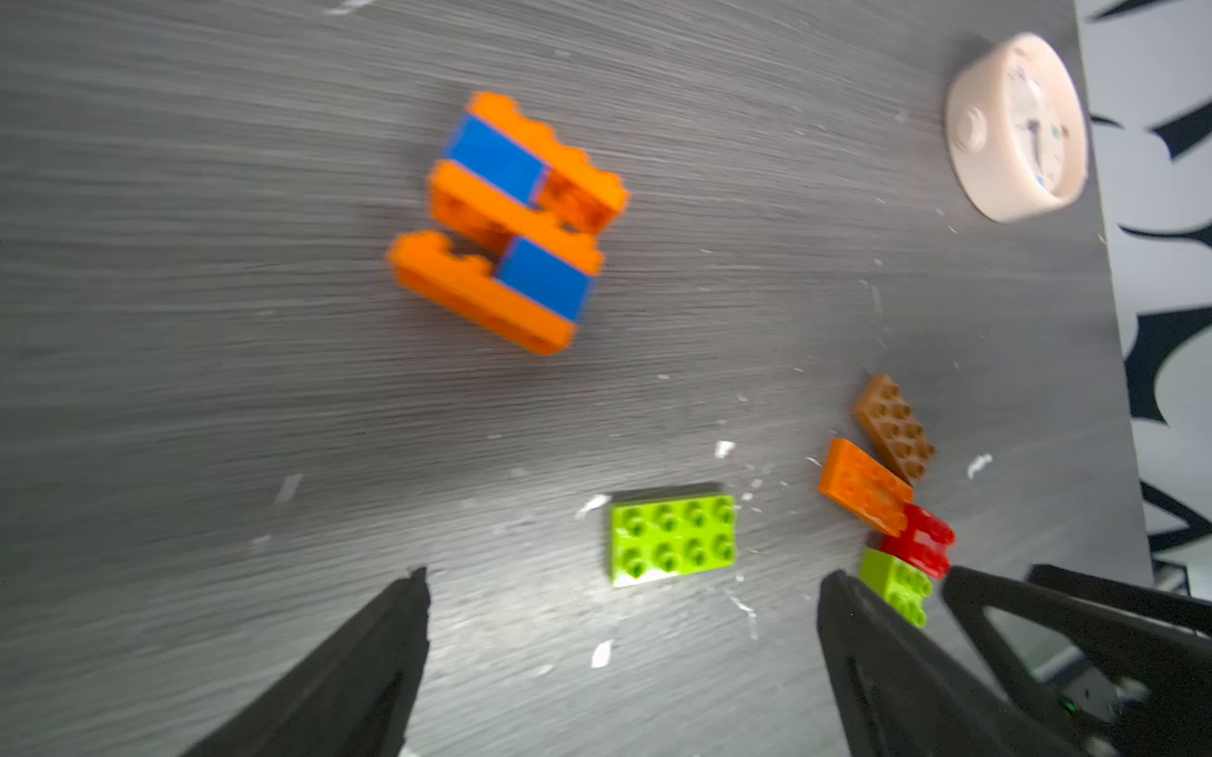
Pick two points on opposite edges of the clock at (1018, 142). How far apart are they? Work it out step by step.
Physical size ≈ 12.1 cm
Endpoints: (990, 52), (1041, 213)
Apparent size = √((1041 − 990)² + (213 − 52)²) = 169 px
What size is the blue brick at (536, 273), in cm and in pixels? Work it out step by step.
Physical size ≈ 3.3 cm
Endpoints: (503, 255), (584, 301)
Apparent size = √((584 − 503)² + (301 − 255)²) = 93 px
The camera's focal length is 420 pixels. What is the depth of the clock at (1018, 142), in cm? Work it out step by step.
Depth = focal length × physical size ÷ apparent size = 420 × 12.1 ÷ 169 = 30.1 cm
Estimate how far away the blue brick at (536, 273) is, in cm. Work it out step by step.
Depth = focal length × physical size ÷ apparent size = 420 × 3.3 ÷ 93 = 14.9 cm
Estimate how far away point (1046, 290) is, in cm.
38.3
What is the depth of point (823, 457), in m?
0.250
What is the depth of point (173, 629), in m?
0.130
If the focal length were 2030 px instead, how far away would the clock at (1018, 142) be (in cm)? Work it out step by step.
Depth = focal length × physical size ÷ apparent size = 2030 × 12.1 ÷ 169 = 145.3 cm
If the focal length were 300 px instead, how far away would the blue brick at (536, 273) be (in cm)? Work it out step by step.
Depth = focal length × physical size ÷ apparent size = 300 × 3.3 ÷ 93 = 10.6 cm
